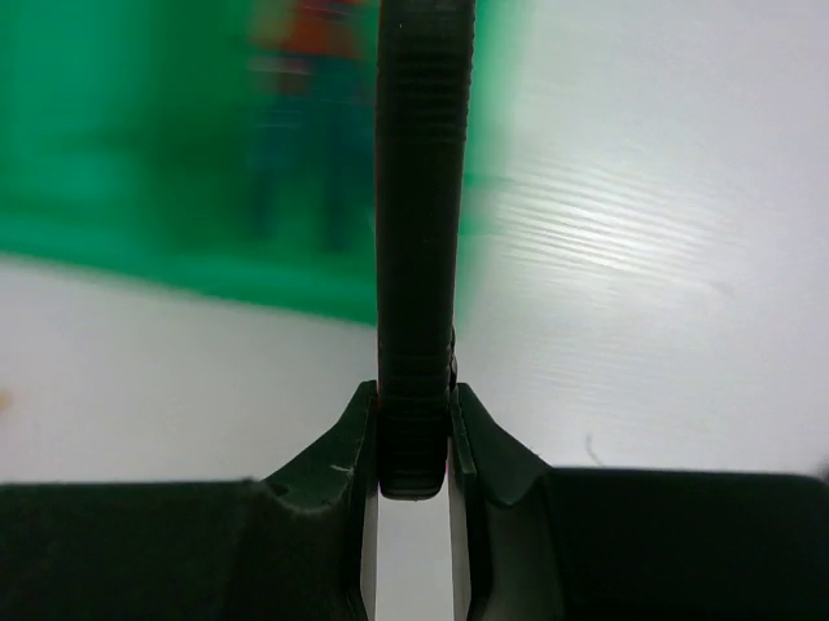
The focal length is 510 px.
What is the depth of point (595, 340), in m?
0.225
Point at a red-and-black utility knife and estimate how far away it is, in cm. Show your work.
Location: (421, 194)
Edge pixels: (376, 246), (456, 250)
Size in pixels = sqrt((456 - 376)^2 + (250 - 246)^2) = 80 px
True size: about 1.5 cm
Depth = focal length * true size / size in pixels = 510 * 1.5 / 80 = 9.6 cm
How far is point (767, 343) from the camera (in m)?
0.218
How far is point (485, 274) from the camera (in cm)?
22.4
